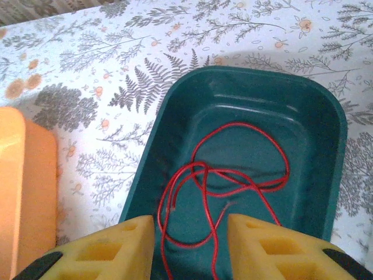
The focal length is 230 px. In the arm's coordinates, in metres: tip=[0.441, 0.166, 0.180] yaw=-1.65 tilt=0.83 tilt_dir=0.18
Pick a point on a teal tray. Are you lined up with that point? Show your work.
Teal tray: pixel (315, 151)
Going straight down, the gripper lands at: (231, 224)
Error right in the image ≈ 0.089 m
Error up in the image ≈ 0.066 m
Image right, in the arm's axes = (cos(yaw), sin(yaw)) = (cos(-1.65), sin(-1.65)) = (-0.079, -0.997)
Image up, in the arm's axes = (-sin(yaw), cos(yaw)) = (0.997, -0.079)
Move = error right · image right + error up · image up = 0.089 · (-0.079, -0.997) + 0.066 · (0.997, -0.079) = (0.059, -0.094) m
New position = tip + move = (0.441, 0.166) + (0.059, -0.094) = (0.500, 0.072) m
Length of the move = √(0.059² + (-0.094)²) = 0.111 m
Lined up (within 0.02 m)? 0.111 ≥ 0.02, so no
